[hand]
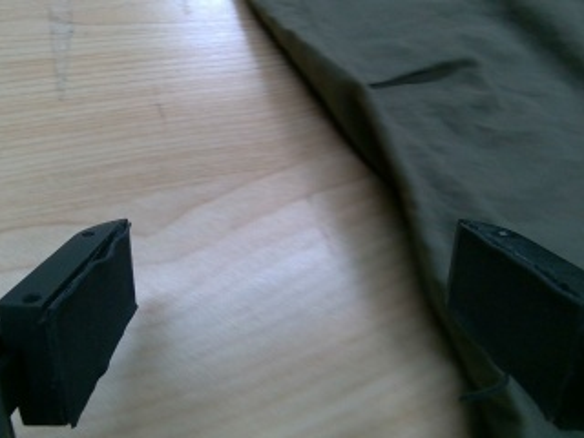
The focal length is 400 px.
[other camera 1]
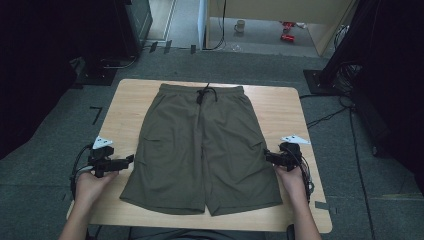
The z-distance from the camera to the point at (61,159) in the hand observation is 5.3 inches.
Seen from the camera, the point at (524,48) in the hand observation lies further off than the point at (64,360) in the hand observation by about 5.5 inches.
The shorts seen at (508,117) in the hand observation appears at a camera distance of 7.0 inches.
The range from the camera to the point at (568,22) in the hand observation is 8.1 inches.
